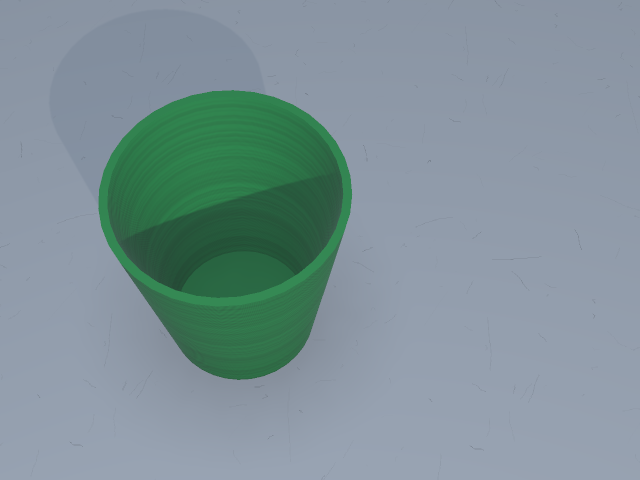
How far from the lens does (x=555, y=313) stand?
43.3 cm

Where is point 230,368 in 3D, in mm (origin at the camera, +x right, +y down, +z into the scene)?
(-34, 49, 402)

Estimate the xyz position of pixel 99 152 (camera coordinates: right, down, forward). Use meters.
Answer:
(-0.099, -0.039, 0.471)

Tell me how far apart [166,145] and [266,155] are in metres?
0.04

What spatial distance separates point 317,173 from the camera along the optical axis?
1.234ft

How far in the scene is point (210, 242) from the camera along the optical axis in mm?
431

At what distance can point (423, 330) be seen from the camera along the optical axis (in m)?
0.43

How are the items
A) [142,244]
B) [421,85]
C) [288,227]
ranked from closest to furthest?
1. [142,244]
2. [288,227]
3. [421,85]

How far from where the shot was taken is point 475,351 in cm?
42.4

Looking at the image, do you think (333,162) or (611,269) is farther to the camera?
(611,269)

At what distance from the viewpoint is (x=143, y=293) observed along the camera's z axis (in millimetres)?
354

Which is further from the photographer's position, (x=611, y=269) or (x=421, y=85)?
(x=421, y=85)

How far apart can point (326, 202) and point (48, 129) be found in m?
0.17

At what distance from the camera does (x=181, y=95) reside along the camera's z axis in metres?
0.49

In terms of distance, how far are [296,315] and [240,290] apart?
0.237 feet

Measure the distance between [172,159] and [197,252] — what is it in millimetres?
58

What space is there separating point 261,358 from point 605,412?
0.14m

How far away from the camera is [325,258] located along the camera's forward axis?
1.108 feet

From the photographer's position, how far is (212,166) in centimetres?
39.7

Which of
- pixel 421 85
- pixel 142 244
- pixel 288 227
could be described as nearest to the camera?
pixel 142 244

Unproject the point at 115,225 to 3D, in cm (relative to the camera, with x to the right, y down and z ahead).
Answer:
(-6.9, -0.5, 35.2)

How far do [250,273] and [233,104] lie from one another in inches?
3.53
